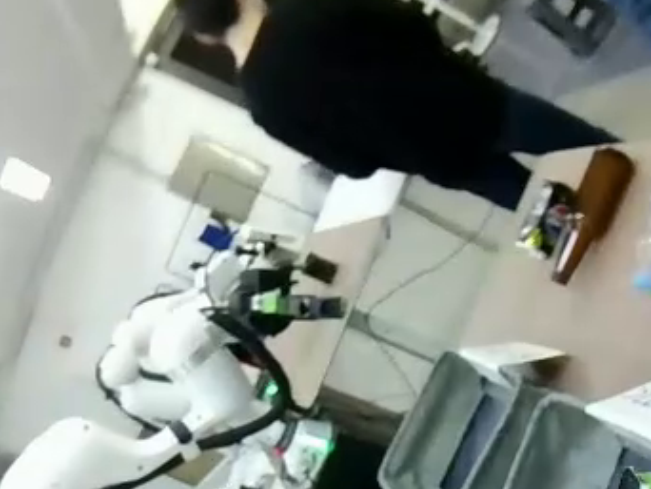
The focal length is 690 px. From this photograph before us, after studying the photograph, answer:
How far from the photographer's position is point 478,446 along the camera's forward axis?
3.004ft

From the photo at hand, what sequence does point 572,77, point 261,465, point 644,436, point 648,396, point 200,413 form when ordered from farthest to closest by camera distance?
point 572,77, point 261,465, point 200,413, point 648,396, point 644,436

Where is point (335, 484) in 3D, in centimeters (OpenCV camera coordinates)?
(2.5, 74.7, 208.7)

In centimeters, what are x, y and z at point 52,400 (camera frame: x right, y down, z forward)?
(-231.5, 123.6, 543.4)

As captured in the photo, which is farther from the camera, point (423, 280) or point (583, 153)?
point (423, 280)

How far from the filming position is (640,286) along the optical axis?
707 millimetres

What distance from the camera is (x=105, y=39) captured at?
4.562 meters

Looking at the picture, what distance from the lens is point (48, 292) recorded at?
5.443 m

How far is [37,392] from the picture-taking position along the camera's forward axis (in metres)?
5.425

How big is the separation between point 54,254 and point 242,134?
1.828m

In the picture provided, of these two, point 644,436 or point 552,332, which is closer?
point 644,436

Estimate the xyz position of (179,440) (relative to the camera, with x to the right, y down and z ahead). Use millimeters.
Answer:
(-218, 282, 980)

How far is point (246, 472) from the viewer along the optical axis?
7.543 feet

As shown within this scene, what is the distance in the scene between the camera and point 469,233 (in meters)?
2.979

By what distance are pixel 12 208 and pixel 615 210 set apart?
398.3 cm

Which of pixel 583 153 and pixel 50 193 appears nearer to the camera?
pixel 583 153

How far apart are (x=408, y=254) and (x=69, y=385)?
3.701 metres

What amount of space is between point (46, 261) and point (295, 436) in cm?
402.4

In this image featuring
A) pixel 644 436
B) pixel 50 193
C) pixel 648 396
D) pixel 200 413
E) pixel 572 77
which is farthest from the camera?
pixel 50 193

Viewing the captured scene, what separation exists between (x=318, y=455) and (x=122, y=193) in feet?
13.299

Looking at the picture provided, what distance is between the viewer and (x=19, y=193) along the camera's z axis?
4.103 m

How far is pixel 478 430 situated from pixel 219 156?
4.931 m

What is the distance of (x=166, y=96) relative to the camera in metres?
5.610
